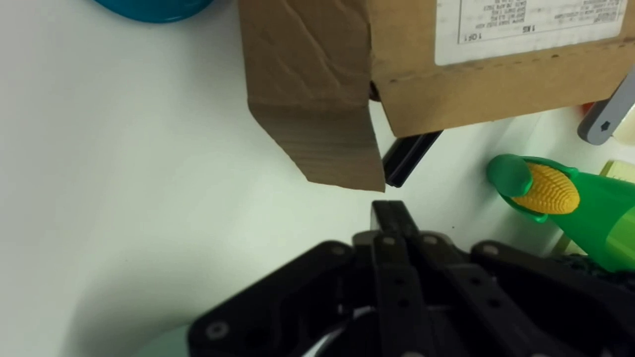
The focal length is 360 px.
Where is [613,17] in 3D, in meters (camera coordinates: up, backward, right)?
(0.072, -0.161, 0.130)

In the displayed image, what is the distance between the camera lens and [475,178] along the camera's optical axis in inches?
13.47

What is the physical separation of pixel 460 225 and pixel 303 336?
0.964ft

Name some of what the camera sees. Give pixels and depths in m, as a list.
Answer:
- black bar (411,158): 0.298 m
- toy corn (548,190): 0.279 m

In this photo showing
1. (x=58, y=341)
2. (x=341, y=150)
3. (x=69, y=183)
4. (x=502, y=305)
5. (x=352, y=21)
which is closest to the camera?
(x=502, y=305)

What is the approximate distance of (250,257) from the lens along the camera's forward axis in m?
0.32

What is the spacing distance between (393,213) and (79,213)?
0.24 meters

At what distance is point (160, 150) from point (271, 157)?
8.0 centimetres

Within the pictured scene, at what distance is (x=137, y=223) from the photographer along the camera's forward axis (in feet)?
0.93

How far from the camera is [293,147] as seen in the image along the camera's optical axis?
21.6cm

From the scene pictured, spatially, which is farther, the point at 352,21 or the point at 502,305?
the point at 352,21

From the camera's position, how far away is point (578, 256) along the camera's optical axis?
0.36 metres

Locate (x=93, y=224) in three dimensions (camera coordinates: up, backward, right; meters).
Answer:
(-0.034, -0.276, -0.172)

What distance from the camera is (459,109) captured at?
0.17 meters

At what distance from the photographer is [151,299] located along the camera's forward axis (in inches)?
12.41

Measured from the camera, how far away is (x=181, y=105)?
25.5 centimetres

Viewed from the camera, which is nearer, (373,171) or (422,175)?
(373,171)
